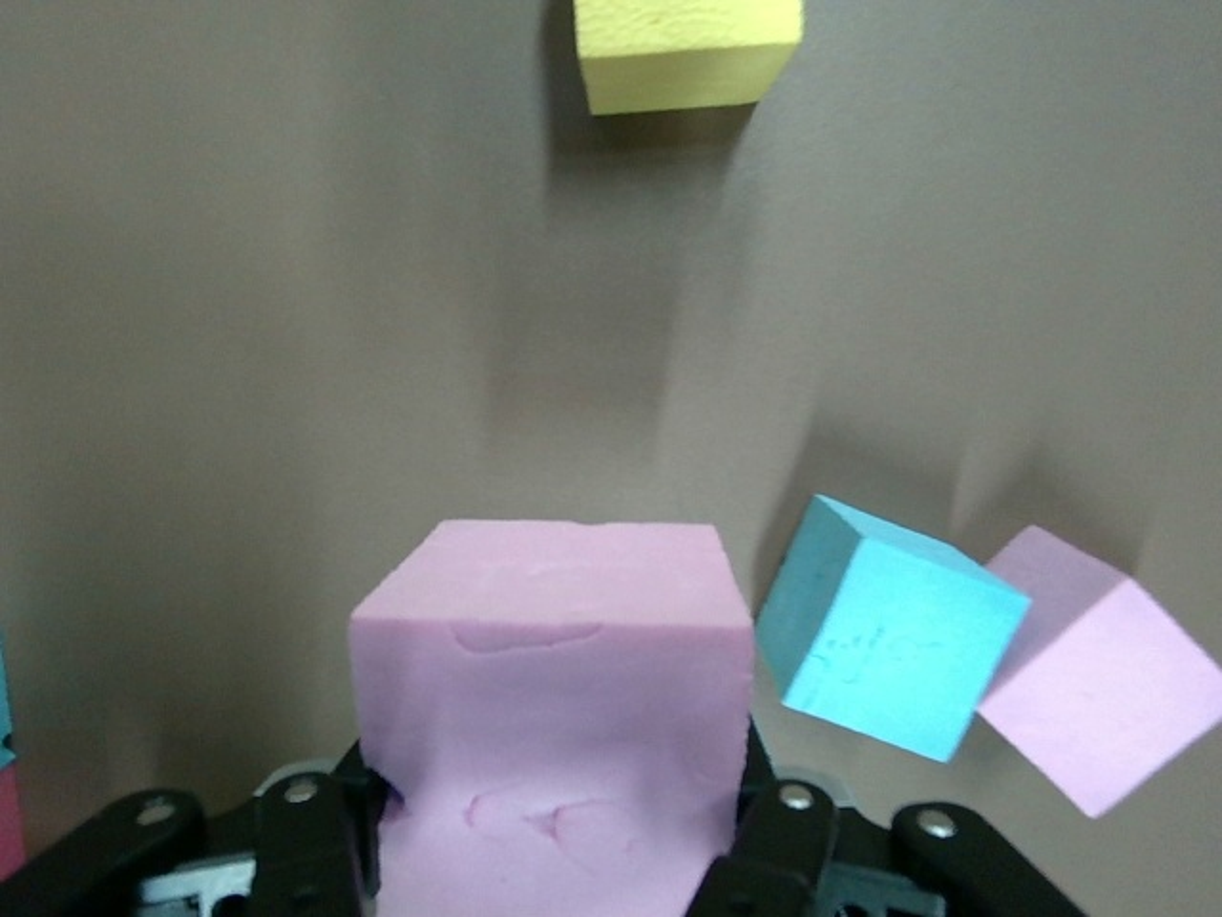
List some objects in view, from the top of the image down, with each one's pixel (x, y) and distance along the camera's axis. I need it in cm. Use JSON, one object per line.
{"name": "yellow foam cube", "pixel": [634, 54], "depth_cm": 19.7}
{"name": "blue foam cube", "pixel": [867, 625], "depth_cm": 23.2}

